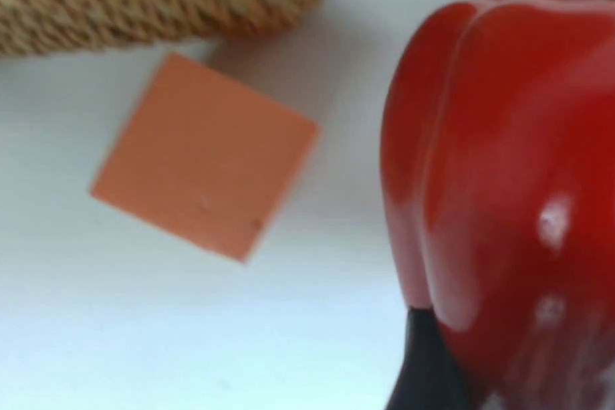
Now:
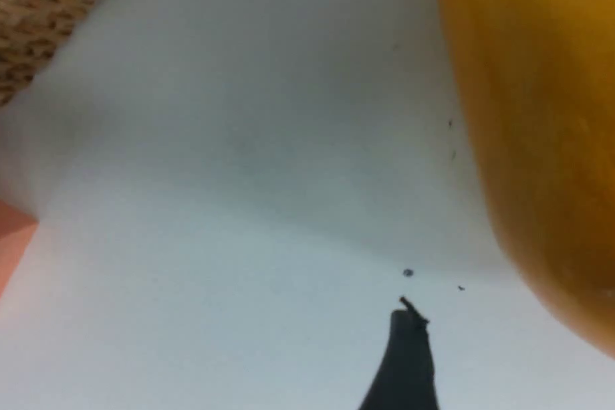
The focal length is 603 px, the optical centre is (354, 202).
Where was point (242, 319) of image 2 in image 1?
hidden
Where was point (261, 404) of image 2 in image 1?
hidden
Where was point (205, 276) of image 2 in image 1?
hidden
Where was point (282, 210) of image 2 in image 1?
hidden
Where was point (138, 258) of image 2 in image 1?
hidden
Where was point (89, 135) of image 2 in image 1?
[370, 60]
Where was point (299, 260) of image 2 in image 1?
hidden
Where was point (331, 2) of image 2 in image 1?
out of view
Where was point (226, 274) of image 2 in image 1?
hidden
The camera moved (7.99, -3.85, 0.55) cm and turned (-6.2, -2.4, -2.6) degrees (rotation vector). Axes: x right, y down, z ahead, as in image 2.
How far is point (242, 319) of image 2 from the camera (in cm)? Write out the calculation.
Same point in image 1: hidden, so can't triangulate
Depth by eye ≈ 16.3 cm
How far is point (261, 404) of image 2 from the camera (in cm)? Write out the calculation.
Same point in image 1: hidden, so can't triangulate
Depth by eye ≈ 16.8 cm
